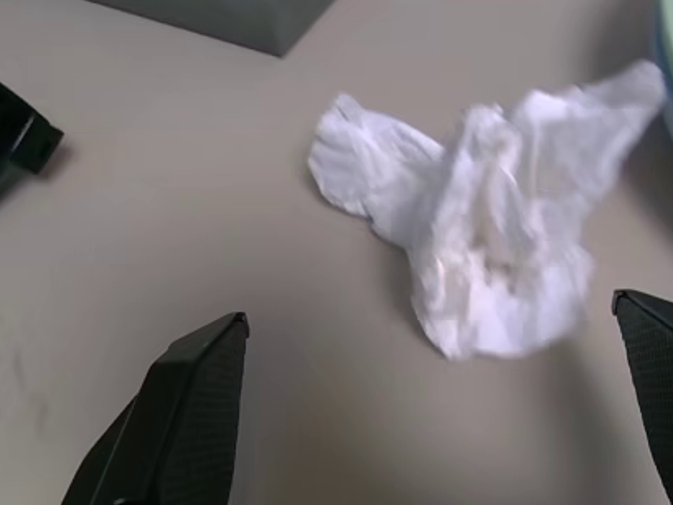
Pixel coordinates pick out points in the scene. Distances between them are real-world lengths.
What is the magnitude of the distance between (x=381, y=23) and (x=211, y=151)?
0.248ft

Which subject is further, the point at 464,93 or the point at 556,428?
the point at 464,93

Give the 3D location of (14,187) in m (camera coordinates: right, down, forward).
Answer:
(-0.087, -0.017, 0.183)

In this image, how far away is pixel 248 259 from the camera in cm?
16.1

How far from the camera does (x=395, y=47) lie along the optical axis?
0.210 m

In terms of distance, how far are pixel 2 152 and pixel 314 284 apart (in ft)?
0.274

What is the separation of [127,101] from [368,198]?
8.7cm

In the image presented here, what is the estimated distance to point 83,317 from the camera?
154 millimetres

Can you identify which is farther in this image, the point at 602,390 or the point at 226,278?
the point at 226,278

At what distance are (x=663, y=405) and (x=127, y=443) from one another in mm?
82

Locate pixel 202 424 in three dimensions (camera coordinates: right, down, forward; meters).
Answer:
(-0.020, 0.026, 0.099)

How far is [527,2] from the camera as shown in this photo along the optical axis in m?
0.220

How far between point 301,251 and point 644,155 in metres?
0.096

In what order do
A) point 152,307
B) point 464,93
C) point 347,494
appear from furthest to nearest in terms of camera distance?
point 464,93
point 152,307
point 347,494

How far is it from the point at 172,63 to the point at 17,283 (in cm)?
8.7

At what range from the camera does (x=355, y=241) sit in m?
0.162

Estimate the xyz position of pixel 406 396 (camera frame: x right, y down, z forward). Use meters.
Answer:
(0.015, 0.031, 0.135)

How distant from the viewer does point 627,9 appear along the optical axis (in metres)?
0.214

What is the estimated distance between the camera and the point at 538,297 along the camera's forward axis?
13.6cm

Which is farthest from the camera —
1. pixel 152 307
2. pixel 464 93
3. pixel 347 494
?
pixel 464 93

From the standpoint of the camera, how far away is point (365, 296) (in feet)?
0.496

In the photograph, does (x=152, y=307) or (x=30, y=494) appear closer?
(x=30, y=494)

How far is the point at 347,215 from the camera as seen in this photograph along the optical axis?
167mm
